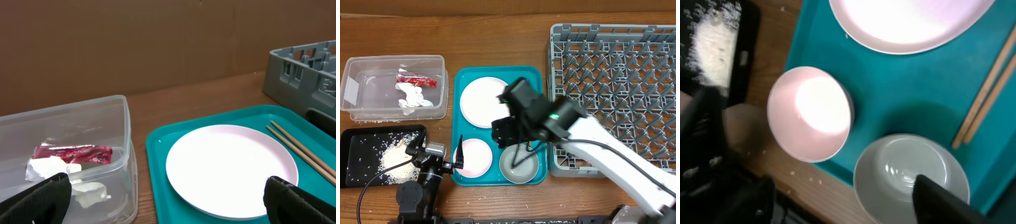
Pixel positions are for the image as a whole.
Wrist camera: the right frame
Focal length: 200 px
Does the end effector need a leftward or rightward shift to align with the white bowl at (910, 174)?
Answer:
Right.
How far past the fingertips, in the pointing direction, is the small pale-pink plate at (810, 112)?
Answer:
7.9 inches.
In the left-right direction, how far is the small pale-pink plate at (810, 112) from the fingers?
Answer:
2.0 inches to the left.
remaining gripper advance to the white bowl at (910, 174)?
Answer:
5.0 inches.
